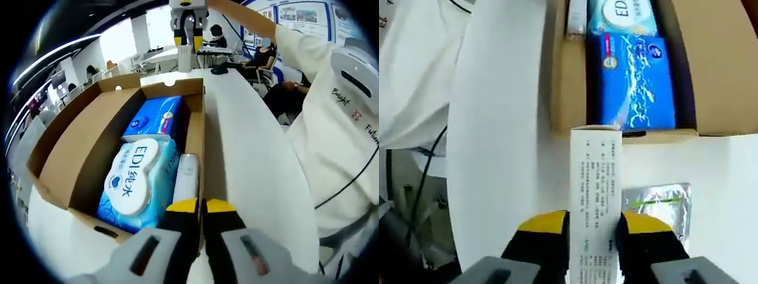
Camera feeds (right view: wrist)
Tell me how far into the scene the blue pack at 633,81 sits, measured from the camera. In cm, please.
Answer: 22.1 cm.
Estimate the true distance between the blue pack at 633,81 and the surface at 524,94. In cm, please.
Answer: 15.7 cm.
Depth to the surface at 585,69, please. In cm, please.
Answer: 28.0 cm.
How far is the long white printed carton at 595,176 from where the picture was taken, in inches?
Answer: 4.1 in.
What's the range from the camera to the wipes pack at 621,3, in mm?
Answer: 229 mm.
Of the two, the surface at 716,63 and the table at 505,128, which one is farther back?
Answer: The table at 505,128.
